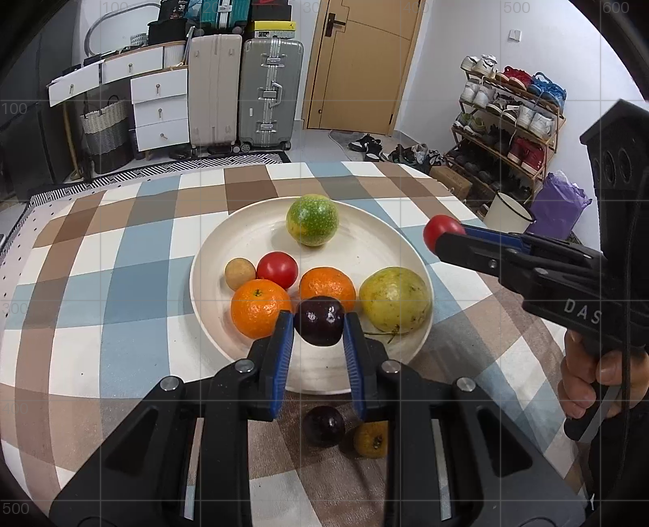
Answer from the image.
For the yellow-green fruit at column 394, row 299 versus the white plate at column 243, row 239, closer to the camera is the yellow-green fruit.
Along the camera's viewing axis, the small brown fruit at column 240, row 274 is 22.6 cm out.
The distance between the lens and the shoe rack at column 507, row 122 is 117.8 cm.
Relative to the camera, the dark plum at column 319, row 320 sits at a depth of 14.1 cm.
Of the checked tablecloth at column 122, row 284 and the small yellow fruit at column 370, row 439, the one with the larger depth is the checked tablecloth.
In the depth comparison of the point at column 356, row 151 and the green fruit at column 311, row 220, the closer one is the green fruit at column 311, row 220.
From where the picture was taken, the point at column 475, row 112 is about 152.0 cm away.
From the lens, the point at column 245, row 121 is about 163.3 cm away.
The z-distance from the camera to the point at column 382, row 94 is 233.7 cm.
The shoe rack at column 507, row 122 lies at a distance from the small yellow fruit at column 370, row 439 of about 196.4 cm.
